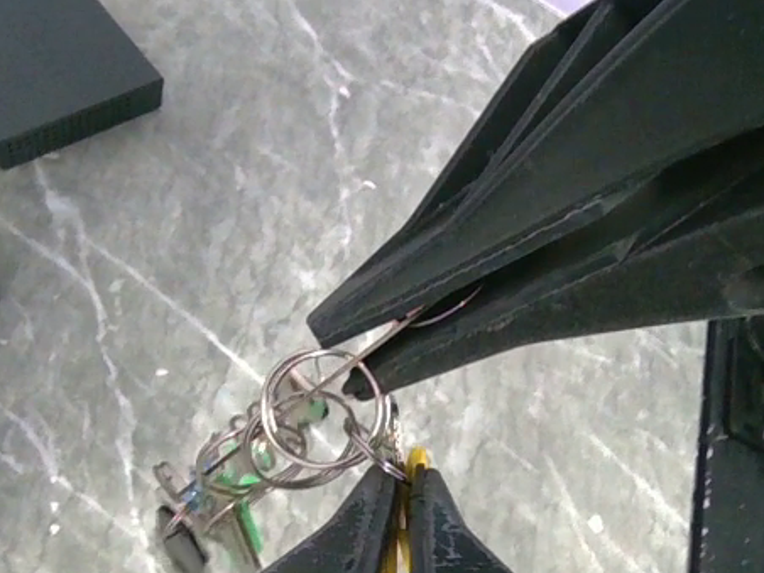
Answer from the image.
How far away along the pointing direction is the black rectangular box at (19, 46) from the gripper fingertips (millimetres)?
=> 309mm
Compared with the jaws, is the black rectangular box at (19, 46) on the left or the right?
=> left
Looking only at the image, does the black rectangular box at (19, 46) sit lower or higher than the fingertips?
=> higher
